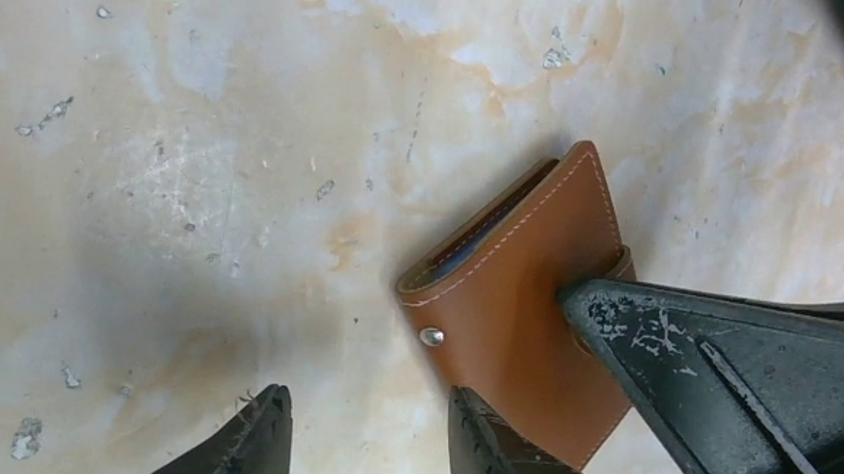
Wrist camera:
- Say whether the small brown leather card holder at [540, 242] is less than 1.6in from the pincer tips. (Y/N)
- N
